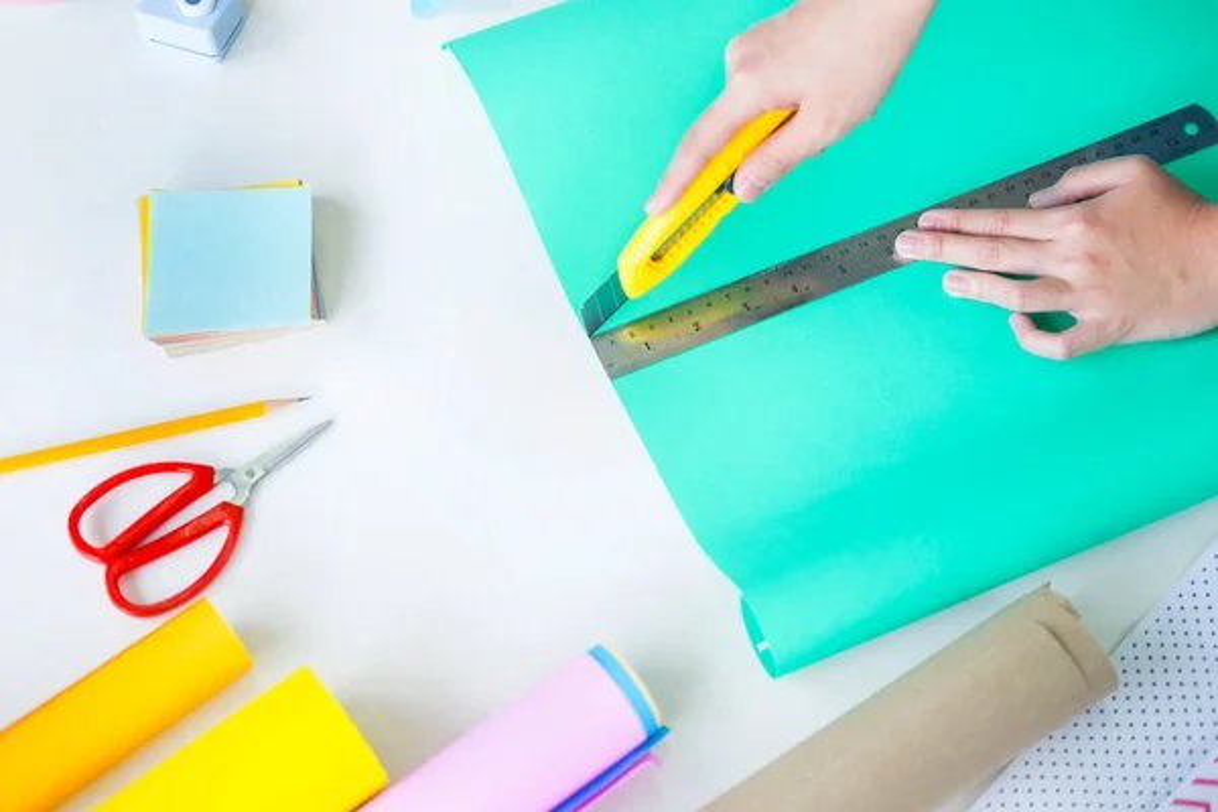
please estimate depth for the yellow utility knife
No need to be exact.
About 85 cm
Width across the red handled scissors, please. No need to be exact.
About 6 cm
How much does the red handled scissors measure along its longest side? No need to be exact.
About 12 cm
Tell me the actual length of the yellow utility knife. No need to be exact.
About 14 cm
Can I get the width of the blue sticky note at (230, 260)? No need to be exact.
About 8 cm
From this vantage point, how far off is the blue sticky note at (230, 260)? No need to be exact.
About 88 cm
